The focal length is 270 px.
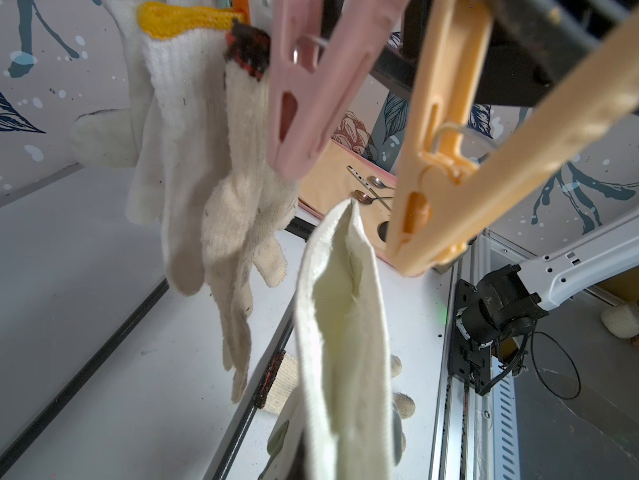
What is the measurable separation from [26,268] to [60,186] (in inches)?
6.04

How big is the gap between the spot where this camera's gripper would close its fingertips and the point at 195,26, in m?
0.157

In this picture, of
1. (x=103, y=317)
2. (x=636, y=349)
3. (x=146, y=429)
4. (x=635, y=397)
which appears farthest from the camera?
(x=636, y=349)

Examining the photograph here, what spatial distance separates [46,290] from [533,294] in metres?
0.660

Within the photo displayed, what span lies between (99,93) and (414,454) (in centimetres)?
77.6

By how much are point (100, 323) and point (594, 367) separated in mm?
859

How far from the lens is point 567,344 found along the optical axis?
541 millimetres

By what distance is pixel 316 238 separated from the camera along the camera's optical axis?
0.092 metres

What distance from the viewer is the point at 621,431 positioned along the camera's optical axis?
45.4 centimetres

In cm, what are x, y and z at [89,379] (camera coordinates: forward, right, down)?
(32.4, -26.5, 15.0)

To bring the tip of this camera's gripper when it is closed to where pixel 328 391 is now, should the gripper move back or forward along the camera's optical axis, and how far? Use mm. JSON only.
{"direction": "back", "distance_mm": 26}

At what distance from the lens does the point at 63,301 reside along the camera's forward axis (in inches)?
14.37

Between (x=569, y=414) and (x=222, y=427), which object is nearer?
(x=222, y=427)

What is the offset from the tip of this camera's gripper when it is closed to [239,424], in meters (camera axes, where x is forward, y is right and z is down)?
(0.236, -0.100, 0.159)

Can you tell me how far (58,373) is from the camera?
1.052 ft

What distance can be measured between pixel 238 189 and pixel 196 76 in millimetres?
55

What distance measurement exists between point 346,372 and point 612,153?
747mm

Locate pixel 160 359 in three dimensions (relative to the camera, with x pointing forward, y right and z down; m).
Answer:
(0.353, -0.202, 0.142)

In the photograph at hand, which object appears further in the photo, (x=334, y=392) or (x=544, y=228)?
(x=544, y=228)

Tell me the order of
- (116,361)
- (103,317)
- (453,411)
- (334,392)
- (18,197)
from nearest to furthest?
(334,392) → (116,361) → (103,317) → (453,411) → (18,197)

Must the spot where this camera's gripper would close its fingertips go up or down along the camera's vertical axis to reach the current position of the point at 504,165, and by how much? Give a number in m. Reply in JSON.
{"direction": "up", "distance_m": 0.062}

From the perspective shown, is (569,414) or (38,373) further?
(569,414)

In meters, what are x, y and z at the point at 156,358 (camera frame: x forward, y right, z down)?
(0.353, -0.206, 0.140)

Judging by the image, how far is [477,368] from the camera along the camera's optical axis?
44.5 centimetres

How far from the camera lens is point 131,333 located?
36.2cm

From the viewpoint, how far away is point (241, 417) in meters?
0.338

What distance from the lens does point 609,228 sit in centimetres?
32.6
